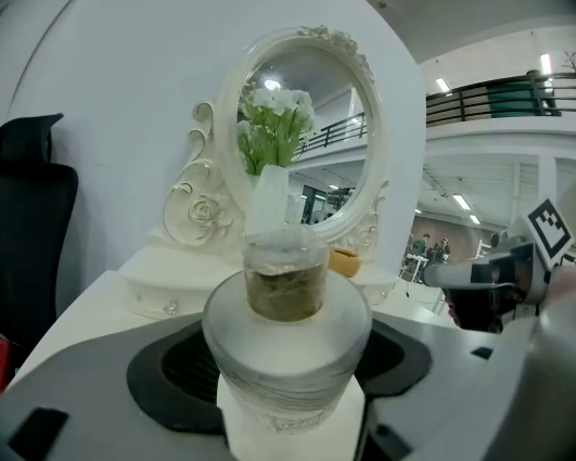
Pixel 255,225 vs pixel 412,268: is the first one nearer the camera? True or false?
True
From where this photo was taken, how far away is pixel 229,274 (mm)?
The depth is 284 mm.
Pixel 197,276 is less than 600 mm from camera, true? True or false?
True
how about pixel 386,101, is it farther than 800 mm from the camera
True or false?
False
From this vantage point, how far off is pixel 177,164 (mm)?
Close to 283 mm.
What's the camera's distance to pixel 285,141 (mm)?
It's roughly 271 mm from the lens.
